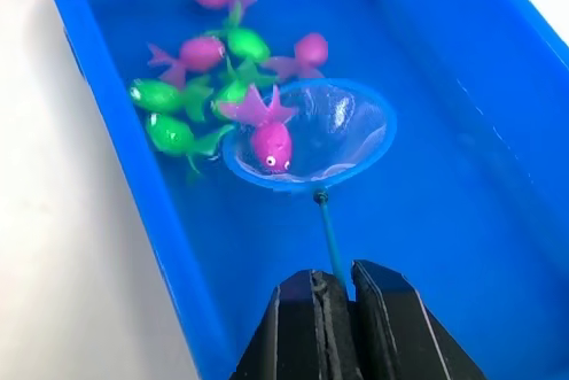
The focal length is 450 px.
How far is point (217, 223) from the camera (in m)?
0.186
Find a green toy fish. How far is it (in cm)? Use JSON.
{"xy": [157, 97], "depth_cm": 19.3}
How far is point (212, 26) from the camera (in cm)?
22.3
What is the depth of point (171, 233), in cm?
12.7
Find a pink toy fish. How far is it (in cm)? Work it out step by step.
Pixel: (270, 139)
Endpoints: (246, 95), (292, 154)
Apparent size = √((292 − 246)² + (154 − 95)²) = 75 px
True size ≈ 3.1 cm
Distance = focal length × true size ÷ apparent size = 450 × 3.1 ÷ 75 = 18.6 cm
